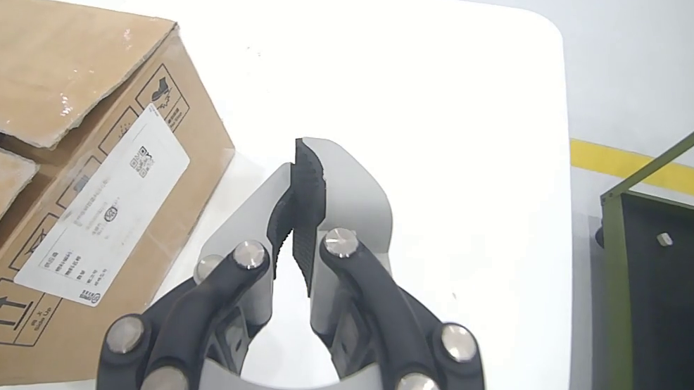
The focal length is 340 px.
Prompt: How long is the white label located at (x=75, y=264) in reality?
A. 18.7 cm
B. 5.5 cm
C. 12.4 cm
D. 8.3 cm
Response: C

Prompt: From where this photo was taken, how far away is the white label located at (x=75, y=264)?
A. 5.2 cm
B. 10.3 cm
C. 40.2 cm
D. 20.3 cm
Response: D

